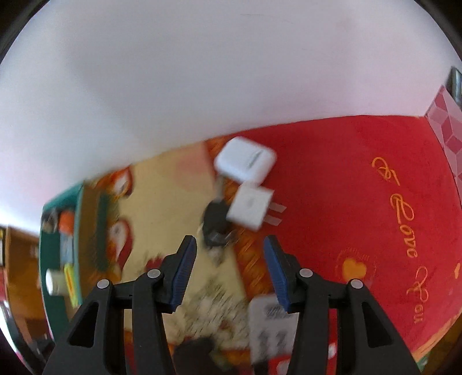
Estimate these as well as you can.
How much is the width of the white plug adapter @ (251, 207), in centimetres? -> Something like 3.1 cm.
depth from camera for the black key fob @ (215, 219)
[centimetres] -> Close to 16.3 cm.
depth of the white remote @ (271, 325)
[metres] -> About 0.115 m from the camera.
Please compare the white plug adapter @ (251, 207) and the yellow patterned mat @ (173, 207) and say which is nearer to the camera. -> Looks like the white plug adapter.
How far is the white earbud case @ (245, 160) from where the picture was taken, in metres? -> The depth is 0.167 m.
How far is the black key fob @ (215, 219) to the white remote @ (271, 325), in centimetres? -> Estimated: 10.9 cm.
